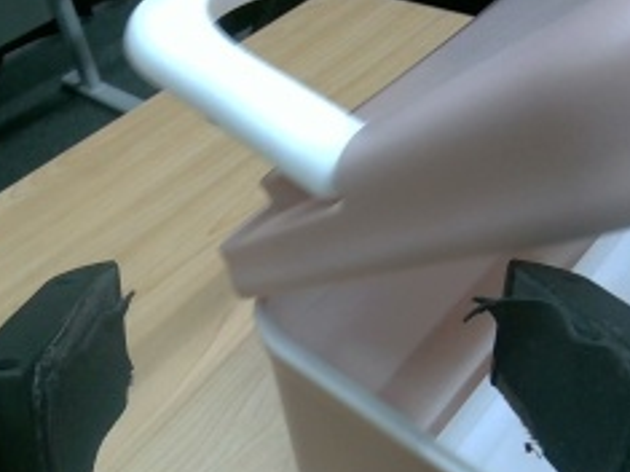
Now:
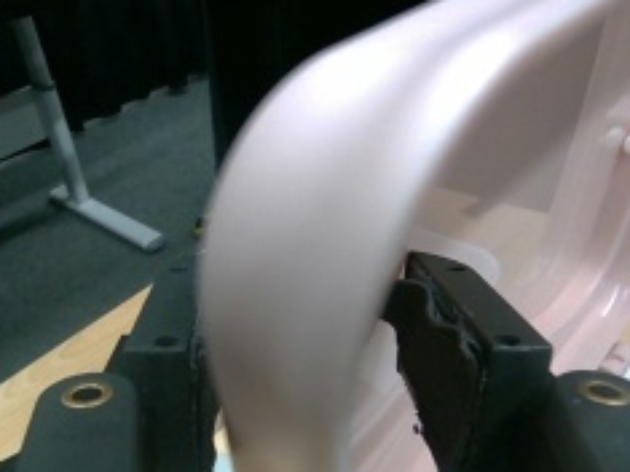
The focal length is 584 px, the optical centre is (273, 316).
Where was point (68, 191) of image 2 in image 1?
[79, 76]
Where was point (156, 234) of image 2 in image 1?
hidden
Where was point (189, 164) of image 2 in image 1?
hidden
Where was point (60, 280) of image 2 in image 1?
hidden
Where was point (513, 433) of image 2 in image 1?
on the gripper
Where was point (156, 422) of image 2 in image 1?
on the gripper
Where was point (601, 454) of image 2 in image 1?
on the gripper
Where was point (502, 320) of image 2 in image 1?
on the gripper
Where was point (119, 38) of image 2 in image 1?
out of view
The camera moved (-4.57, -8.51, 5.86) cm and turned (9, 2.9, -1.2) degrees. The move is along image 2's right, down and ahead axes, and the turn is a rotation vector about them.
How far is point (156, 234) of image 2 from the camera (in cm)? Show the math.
Same point in image 1: hidden, so can't triangulate
Depth ≈ 165.9 cm
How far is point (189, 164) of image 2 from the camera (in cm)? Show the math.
Same point in image 1: hidden, so can't triangulate
Depth ≈ 201.5 cm
